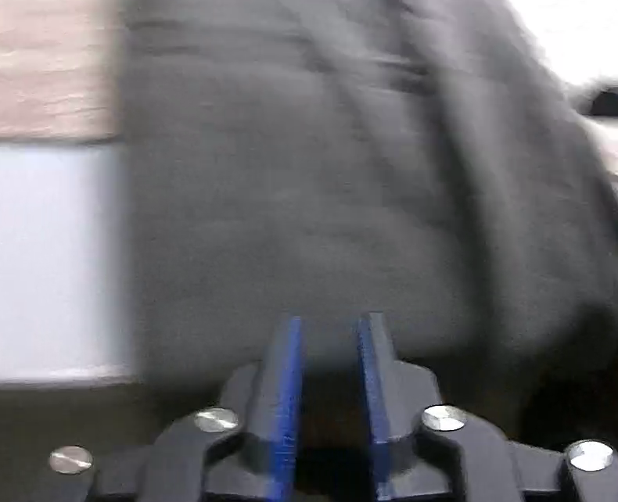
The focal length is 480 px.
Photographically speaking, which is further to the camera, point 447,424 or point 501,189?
point 501,189

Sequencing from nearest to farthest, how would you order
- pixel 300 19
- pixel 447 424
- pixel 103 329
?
pixel 447 424 → pixel 103 329 → pixel 300 19

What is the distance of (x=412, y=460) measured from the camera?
7.7 centimetres

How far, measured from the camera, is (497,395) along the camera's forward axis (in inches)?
6.45

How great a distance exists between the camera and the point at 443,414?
82mm

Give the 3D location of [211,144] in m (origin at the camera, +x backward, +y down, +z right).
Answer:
(-0.159, -0.036, -0.034)

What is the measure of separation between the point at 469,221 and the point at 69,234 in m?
0.14

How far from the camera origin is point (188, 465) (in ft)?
0.23

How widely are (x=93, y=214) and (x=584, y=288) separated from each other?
193 millimetres

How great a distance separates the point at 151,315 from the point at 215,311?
20 millimetres

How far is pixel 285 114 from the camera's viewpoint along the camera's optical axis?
0.17 meters

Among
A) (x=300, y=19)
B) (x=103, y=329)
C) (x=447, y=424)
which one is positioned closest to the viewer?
(x=447, y=424)

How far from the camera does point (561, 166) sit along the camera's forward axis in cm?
19.8

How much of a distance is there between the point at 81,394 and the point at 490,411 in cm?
14.2

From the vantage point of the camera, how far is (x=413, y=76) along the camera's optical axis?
191mm

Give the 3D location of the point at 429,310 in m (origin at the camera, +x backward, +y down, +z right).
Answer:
(-0.159, 0.021, 0.041)

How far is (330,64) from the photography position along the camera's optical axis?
0.596 feet

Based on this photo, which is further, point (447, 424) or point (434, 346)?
point (434, 346)

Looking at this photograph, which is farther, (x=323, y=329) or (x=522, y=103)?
(x=522, y=103)

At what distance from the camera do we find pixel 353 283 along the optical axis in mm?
155

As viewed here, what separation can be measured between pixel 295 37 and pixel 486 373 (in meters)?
0.15

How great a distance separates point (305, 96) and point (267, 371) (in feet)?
0.37

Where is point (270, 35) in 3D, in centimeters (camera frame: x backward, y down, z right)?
(-17.9, -8.6, -1.6)
